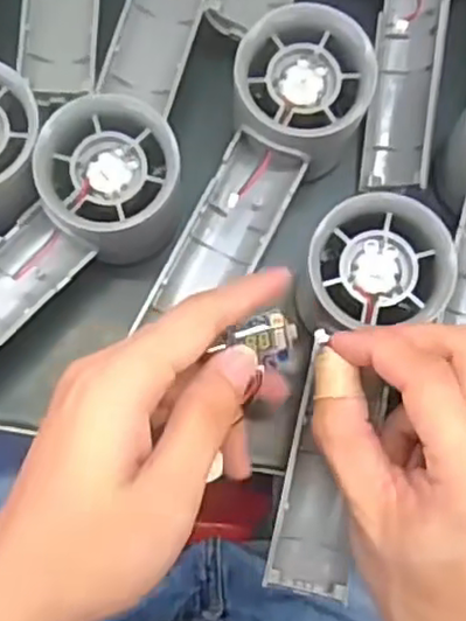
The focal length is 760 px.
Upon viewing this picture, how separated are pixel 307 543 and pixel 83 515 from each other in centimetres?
11.0

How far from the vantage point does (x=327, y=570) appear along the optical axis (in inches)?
11.88

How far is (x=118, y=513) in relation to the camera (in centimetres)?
23.1

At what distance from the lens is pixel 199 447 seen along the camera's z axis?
24.6 centimetres

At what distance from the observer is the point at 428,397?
0.818 ft

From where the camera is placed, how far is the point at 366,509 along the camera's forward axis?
0.27 meters

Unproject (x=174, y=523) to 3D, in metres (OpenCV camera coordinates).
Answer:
(-0.019, 0.068, 0.236)

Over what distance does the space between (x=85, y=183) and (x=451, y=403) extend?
0.17 metres

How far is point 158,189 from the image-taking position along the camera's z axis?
0.30 metres

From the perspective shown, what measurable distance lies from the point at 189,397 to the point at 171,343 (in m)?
0.02

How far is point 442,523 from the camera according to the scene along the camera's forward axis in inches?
9.67

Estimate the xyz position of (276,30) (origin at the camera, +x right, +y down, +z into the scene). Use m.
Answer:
(0.017, -0.113, 0.313)

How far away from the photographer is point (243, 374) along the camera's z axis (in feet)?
0.87

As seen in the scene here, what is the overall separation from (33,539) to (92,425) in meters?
0.04

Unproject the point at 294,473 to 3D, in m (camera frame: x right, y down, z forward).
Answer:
(0.025, 0.066, 0.305)

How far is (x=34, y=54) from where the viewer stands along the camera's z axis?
0.34m
